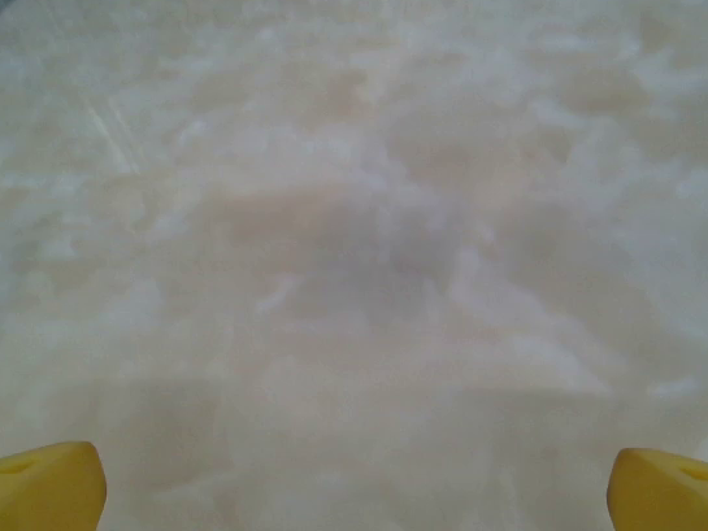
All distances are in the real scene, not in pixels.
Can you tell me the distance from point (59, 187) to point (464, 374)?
0.186 meters

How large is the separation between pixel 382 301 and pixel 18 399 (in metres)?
0.117

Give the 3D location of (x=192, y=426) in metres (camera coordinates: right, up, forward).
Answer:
(-0.046, -0.046, 0.143)

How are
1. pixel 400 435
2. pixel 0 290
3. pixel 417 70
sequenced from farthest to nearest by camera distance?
pixel 417 70 → pixel 0 290 → pixel 400 435

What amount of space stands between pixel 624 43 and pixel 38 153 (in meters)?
0.276

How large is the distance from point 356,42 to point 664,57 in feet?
0.469

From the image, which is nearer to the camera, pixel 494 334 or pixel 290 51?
pixel 494 334

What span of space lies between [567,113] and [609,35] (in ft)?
0.216

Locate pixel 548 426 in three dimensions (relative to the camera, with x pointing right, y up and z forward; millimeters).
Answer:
(51, -42, 132)

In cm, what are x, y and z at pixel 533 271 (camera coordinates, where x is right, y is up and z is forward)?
(5.7, -0.2, 16.4)

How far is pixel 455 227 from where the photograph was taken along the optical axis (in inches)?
7.06

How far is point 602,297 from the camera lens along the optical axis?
155 millimetres

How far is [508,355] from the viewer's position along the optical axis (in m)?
0.146

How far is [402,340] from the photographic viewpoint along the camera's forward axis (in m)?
0.153

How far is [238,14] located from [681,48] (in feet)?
0.753

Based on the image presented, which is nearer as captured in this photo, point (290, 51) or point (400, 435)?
point (400, 435)

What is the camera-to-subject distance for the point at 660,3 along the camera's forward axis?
258 mm

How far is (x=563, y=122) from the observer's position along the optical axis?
208 millimetres

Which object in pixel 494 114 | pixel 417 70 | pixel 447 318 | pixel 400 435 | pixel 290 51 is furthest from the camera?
pixel 290 51

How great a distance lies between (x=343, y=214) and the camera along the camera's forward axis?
0.620ft

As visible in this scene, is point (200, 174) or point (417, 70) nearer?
point (200, 174)

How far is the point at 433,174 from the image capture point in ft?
0.646

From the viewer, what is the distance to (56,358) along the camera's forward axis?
16.2cm
